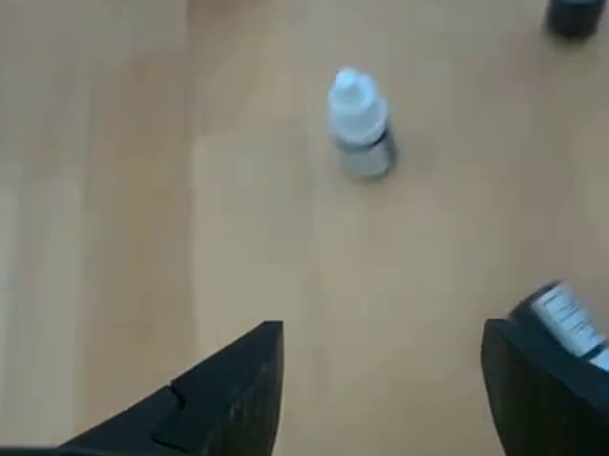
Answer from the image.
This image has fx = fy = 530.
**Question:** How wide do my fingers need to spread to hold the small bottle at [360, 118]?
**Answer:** 1.8 cm

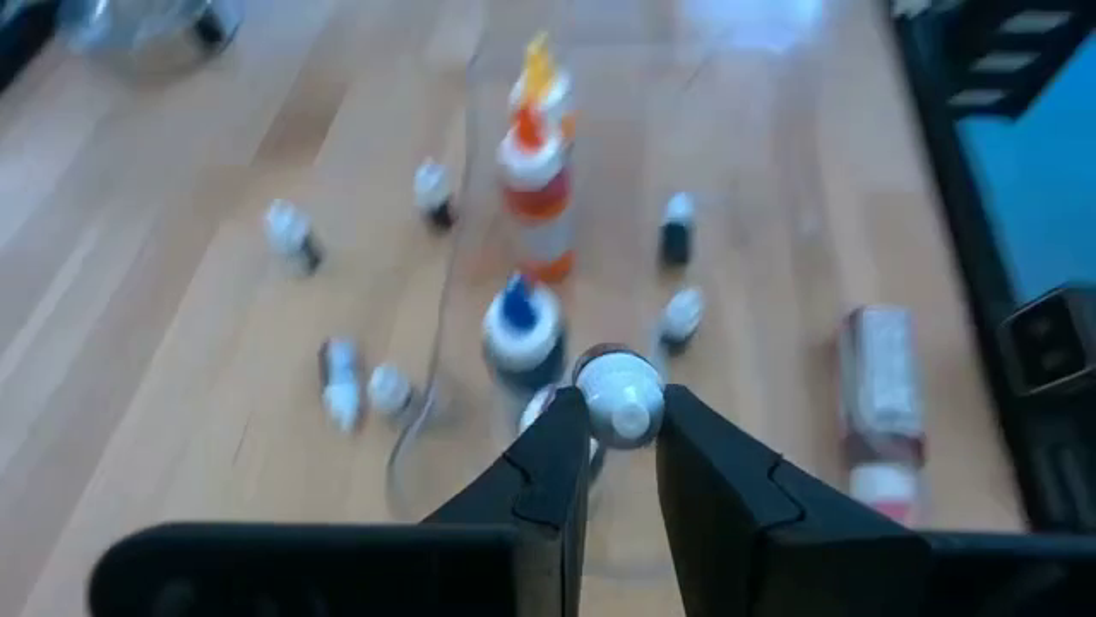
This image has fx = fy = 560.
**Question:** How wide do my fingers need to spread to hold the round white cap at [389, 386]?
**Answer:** 2.2 cm

